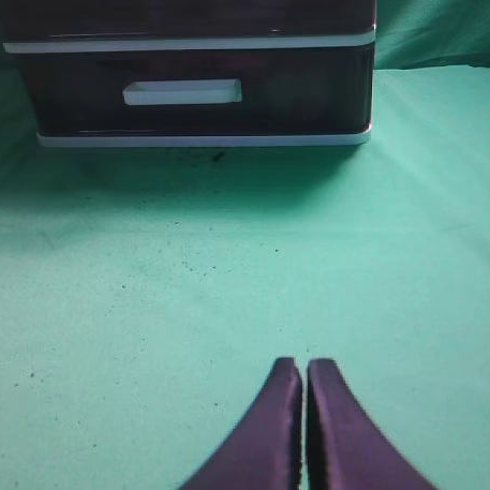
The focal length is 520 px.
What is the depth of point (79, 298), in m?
0.338
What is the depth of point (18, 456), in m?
0.250
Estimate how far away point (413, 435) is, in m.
0.246
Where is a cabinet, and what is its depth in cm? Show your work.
Position in the image: (362, 82)
Opposite edges: (19, 73), (372, 73)
Size in the image = 372 − 19 = 353 px
True size ≈ 32.0 cm
Depth = focal length × true size / size in the image = 520 × 32.0 / 353 = 47.1 cm
